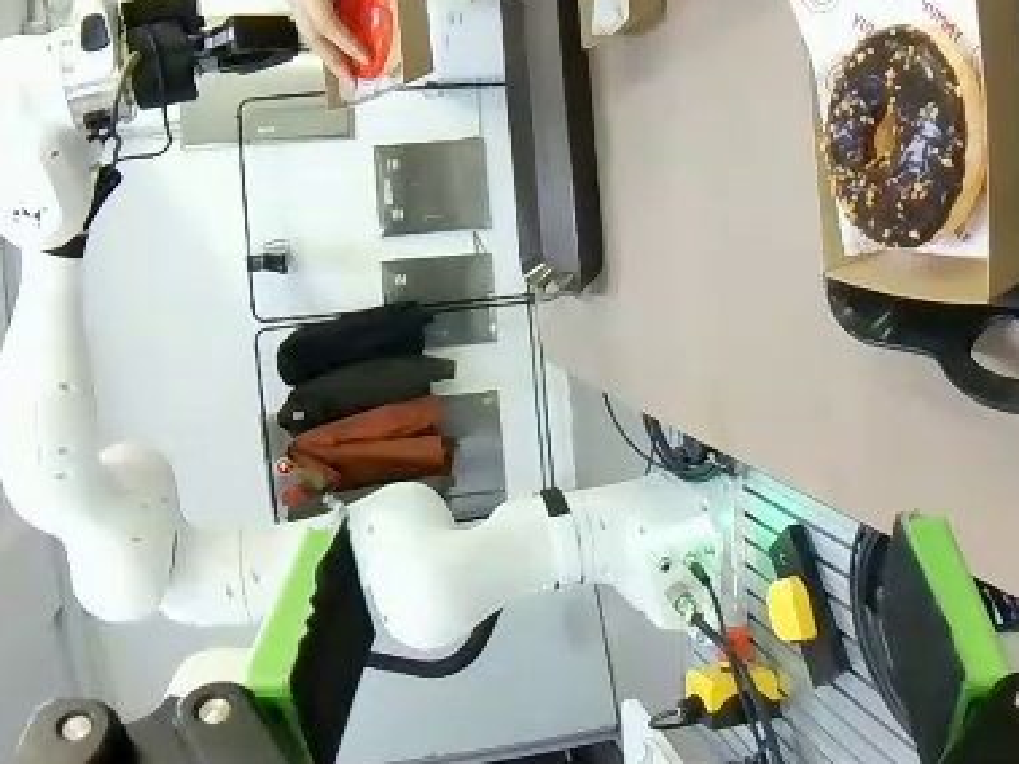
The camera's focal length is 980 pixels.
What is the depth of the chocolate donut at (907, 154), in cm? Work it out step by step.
True size ≈ 9.1 cm
Edge pixels: (903, 25), (903, 246)
Size in the image = 246 − 25 = 221 px
Depth = focal length × true size ÷ size in the image = 980 × 9.1 ÷ 221 = 40.4 cm
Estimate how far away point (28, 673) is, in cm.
307.2
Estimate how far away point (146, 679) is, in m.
3.786
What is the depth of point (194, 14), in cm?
71.8
